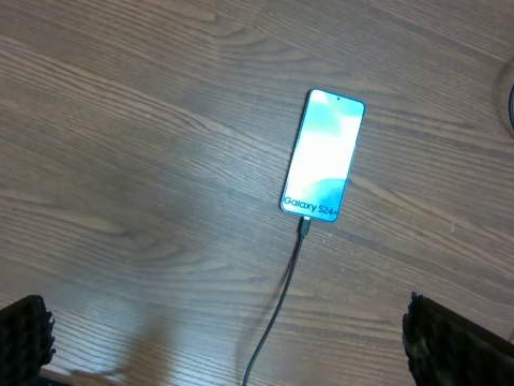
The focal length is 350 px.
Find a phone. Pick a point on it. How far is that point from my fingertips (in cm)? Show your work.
Where the fingertips would meet: pixel (214, 317), depth ≈ 9.5 cm
Phone: pixel (332, 113), depth ≈ 43.2 cm
Forward = object depth - fingertip depth = 43.2 - 9.5 = 33.7 cm
Right of the fingertips ≈ 14.3 cm
Down from the fingertips ≈ -13.4 cm
Distance = √(forward² + right² + down²) = √(33.7² + 14.3² + (-13.4)²) = 39.0 cm
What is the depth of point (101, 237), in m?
0.420
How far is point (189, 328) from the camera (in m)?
0.433
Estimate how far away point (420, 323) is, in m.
0.089
